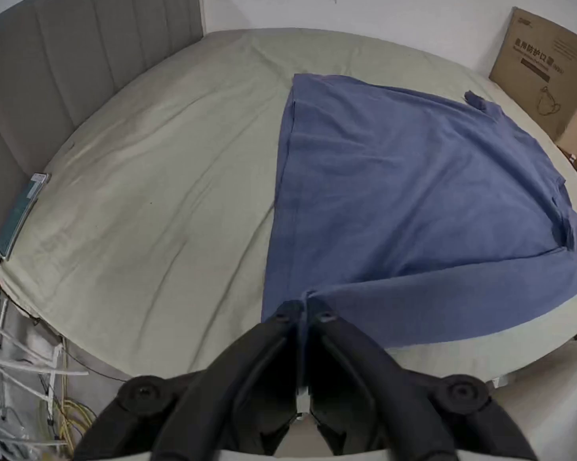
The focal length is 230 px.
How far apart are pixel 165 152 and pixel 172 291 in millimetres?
182

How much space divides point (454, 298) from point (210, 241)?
211mm

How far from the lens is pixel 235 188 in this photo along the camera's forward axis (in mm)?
220

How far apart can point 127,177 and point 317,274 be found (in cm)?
25.0

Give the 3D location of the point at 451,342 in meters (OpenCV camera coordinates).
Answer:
(0.133, 0.097, 0.141)

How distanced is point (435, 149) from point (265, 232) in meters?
0.246

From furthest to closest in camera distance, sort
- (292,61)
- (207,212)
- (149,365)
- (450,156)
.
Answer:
(292,61)
(450,156)
(207,212)
(149,365)

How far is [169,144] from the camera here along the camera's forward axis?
0.260 metres

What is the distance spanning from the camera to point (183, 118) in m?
0.293

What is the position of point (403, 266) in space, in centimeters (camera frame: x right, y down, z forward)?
(9.6, 3.2, 17.2)

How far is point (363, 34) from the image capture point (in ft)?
2.308

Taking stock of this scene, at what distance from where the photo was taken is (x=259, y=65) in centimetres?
40.9

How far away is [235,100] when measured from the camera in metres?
0.317

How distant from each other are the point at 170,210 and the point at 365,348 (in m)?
0.206

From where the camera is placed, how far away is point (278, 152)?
247mm

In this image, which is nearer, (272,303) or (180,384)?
(180,384)

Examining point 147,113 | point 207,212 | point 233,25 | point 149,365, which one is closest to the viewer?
point 149,365

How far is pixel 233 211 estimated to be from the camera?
0.673 ft

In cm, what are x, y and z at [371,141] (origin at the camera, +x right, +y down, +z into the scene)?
(10.2, -10.9, 25.1)

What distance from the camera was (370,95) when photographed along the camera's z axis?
0.312 metres

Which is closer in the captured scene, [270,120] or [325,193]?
[325,193]

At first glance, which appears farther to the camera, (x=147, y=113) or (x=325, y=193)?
(x=147, y=113)

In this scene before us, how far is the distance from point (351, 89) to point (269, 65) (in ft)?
0.705
